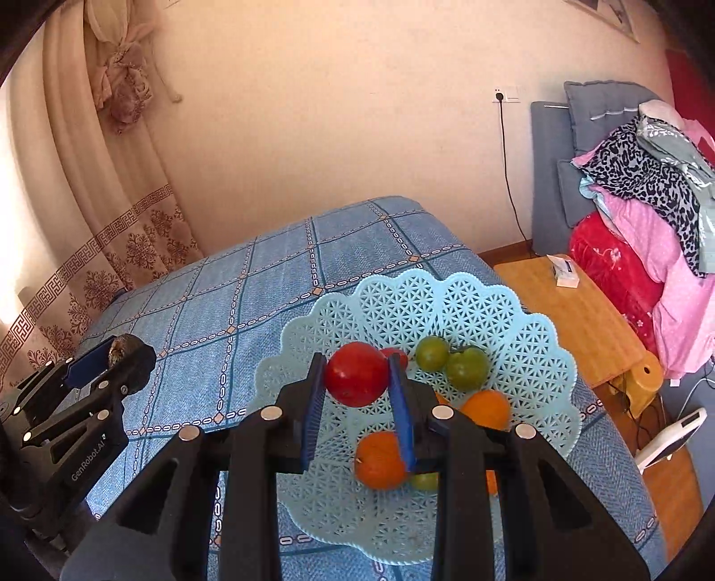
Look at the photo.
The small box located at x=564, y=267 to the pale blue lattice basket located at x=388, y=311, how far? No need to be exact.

About 92 cm.

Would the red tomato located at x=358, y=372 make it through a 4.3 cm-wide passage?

Yes.

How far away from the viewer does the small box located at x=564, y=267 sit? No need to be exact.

About 79 cm.

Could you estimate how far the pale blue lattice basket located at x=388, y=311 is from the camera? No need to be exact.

About 25 cm.

